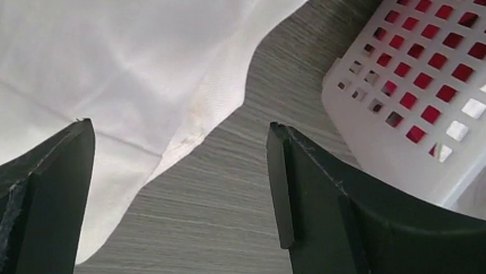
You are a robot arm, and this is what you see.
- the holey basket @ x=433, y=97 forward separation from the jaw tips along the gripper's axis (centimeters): 3.2
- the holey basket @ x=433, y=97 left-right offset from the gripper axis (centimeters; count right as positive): +10.5
